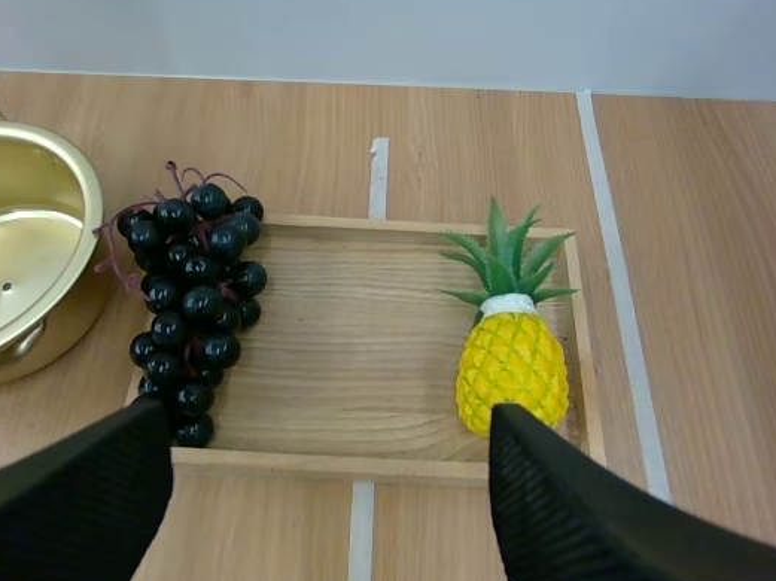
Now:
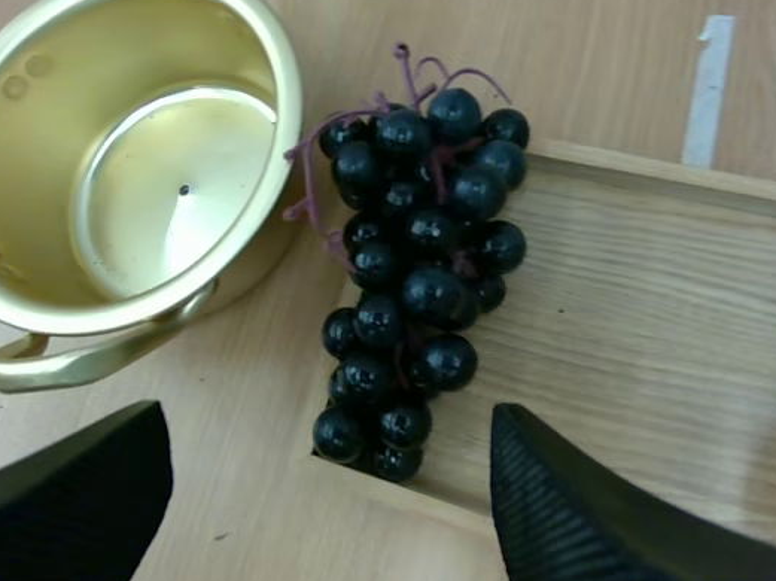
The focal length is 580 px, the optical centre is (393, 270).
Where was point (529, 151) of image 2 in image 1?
[268, 222]
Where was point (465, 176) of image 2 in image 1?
[216, 231]
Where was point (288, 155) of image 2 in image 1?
[95, 231]
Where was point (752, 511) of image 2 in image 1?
[432, 414]
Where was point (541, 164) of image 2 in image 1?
[278, 231]
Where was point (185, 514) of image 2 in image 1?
hidden
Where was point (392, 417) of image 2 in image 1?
[184, 393]
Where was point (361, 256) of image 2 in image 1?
[152, 291]
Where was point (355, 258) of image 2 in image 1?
[148, 293]
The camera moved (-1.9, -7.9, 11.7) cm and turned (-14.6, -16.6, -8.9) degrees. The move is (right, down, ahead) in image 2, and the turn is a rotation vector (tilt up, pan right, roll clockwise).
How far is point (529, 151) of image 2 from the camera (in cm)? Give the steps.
In image 1: (268, 222)
Lens distortion: small
With the camera's turn undone = (268, 222) rotated by (14.6, 16.6, 8.9) degrees = (457, 62)
Parallax in y = 62 - 151 = -89 px
Pixels from centre = 62 - 270 = -208 px
Depth = (focal length * move down - pixels from centre * move ahead) / parallax = (580 * (-7.9) - (-208) * 11.7) / (-89) = (-4582 - (-2433.6)) / (-89) = -2148.4 / (-89) = 24.1 cm
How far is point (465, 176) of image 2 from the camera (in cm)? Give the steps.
In image 1: (216, 231)
Lens distortion: small
With the camera's turn undone = (216, 231) rotated by (14.6, 16.6, 8.9) degrees = (405, 67)
Parallax in y = 67 - 176 = -109 px
Pixels from centre = 67 - 270 = -203 px
Depth = (focal length * move down - pixels from centre * move ahead) / parallax = (580 * (-7.9) - (-203) * 11.7) / (-109) = (-4582 - (-2375.1)) / (-109) = -2206.9 / (-109) = 20.2 cm
